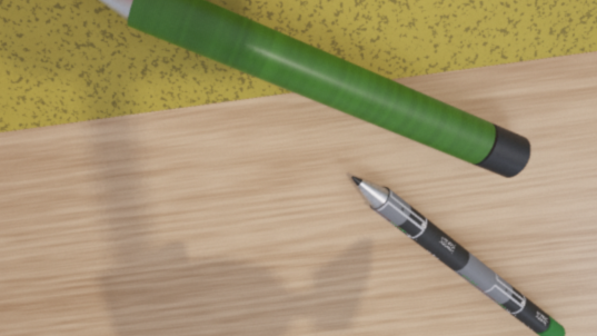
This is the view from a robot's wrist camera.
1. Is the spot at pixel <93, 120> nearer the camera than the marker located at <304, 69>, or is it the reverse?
That would be the marker located at <304, 69>.
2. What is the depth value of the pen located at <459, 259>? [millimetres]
193 millimetres, roughly.
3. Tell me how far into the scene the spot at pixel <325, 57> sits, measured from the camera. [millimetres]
Maybe 148 millimetres.
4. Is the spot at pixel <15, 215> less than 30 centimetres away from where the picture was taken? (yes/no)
yes
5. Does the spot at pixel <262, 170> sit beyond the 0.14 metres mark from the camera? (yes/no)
yes
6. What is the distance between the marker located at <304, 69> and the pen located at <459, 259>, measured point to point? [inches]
About 3.8 inches, straight-line.
